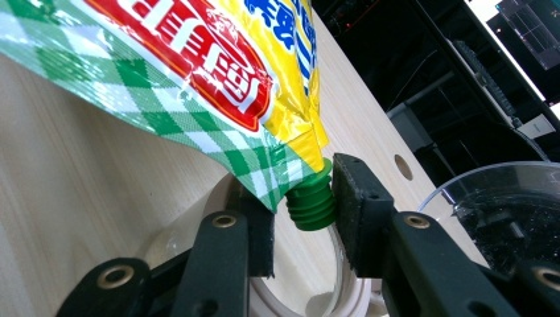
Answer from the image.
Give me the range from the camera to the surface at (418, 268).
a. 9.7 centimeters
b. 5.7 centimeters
b

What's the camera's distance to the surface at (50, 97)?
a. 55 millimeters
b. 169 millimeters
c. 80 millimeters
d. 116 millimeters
b

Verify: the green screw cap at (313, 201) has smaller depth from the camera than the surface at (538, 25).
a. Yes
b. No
a

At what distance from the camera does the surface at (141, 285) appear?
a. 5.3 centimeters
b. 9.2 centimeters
a

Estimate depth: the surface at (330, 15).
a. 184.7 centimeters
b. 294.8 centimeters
a

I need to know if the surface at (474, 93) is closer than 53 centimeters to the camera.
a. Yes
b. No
b

